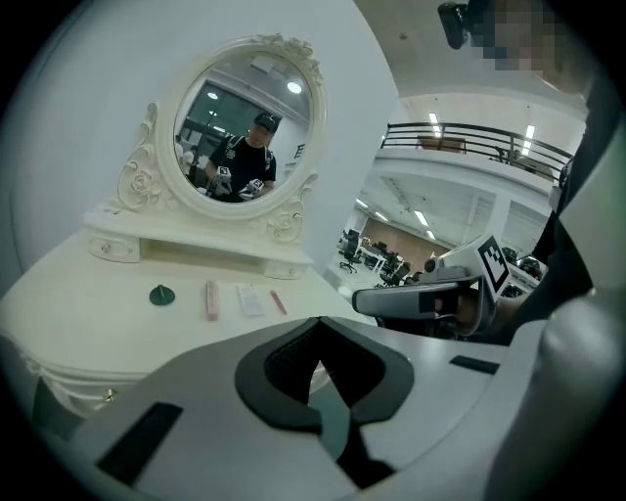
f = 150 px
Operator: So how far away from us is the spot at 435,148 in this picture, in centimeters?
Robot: About 197.8cm.
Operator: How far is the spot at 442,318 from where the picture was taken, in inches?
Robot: Depth: 4.3in.
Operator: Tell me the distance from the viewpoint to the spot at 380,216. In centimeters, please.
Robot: 447.7cm or so.
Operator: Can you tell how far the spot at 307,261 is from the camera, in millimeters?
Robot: The spot at 307,261 sits about 577mm away.
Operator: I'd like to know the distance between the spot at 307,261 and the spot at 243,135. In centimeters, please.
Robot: That's roughly 51.3cm.
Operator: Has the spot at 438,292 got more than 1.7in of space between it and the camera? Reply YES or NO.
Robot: YES
